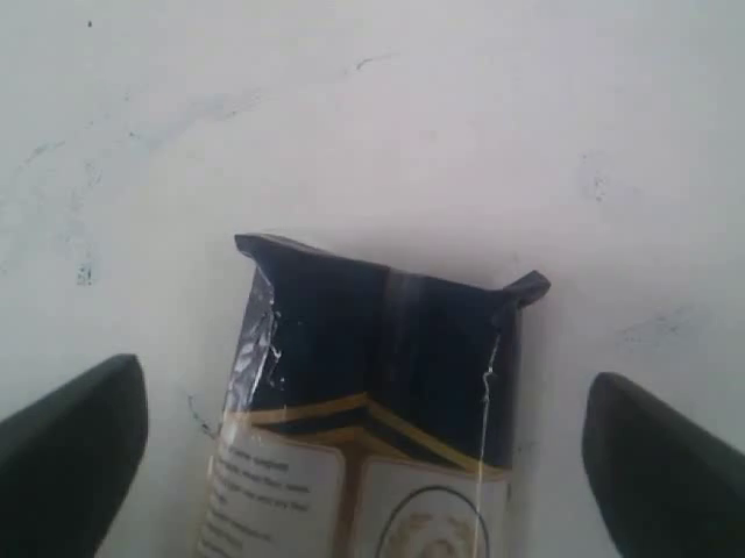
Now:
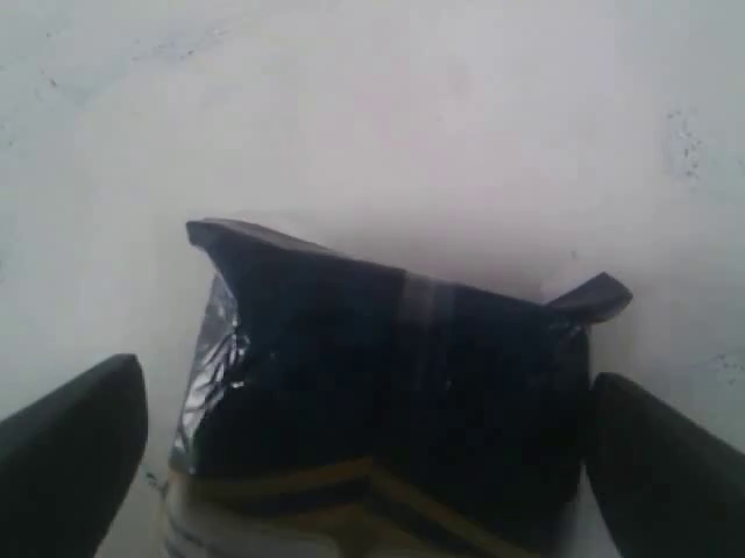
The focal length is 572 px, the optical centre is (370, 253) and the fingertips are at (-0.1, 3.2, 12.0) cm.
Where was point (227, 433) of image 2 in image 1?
[268, 380]
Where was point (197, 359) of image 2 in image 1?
[243, 332]
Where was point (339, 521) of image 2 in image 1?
[344, 438]
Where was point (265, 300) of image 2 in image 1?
[293, 288]
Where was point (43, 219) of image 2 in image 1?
[123, 236]
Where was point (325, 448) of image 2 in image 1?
[334, 388]
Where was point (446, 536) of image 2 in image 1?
[419, 449]
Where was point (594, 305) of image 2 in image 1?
[521, 290]
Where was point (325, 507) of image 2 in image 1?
[334, 428]
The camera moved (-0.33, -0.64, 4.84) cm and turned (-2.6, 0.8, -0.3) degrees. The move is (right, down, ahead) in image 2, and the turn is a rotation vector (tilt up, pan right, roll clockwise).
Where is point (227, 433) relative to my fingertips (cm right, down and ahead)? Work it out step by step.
In image 1: (268, 380)
Lens distortion: small
Corrected for the turn = (268, 380) rotated by (2.6, -0.8, 0.3) degrees = (260, 353)
Shift in y = 353 - 433 = -80 px
Pixels from centre = 353 - 253 = 100 px
Depth = (focal length · move down - pixels from centre · move ahead) / shift = (572 · (-0.64) - 100 · 4.84) / (-80) = (-366.08 - 484) / (-80) = -850.08 / (-80) = 10.6 cm
Right of the camera = (x - centre x) · depth / focal length = (227 - 370) · 10.6 / 572 = -2.6 cm
Down from the camera = (y - centre y) · depth / focal length = (433 - 253) · 10.6 / 572 = 3.3 cm
Offset = (right, down, depth) - fingertips = (-2.6, 3.3, 10.6) - (-0.1, 3.2, 12.0) = (-2.5, 0.1, -1.4) cm
If I closed now, would that point be between the fingertips? maybe
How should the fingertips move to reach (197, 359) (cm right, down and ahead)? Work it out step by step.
In image 1: (243, 332)
Lens distortion: small
Corrected for the turn = (243, 332) rotated by (2.6, -0.8, 0.3) degrees = (235, 305)
Shift in y = 305 - 359 = -54 px
Pixels from centre = 305 - 253 = 52 px
Depth = (focal length · move down - pixels from centre · move ahead) / shift = (572 · (-0.64) - 52 · 4.84) / (-54) = (-366.08 - 251.68) / (-54) = -617.76 / (-54) = 11.4 cm
Right of the camera = (x - centre x) · depth / focal length = (197 - 370) · 11.4 / 572 = -3.4 cm
Down from the camera = (y - centre y) · depth / focal length = (359 - 253) · 11.4 / 572 = 2.1 cm
Offset = (right, down, depth) - fingertips = (-3.4, 2.1, 11.4) - (-0.1, 3.2, 12.0) = (-3.3, -1.1, -0.6) cm
If I closed now, would that point be between the fingertips? maybe
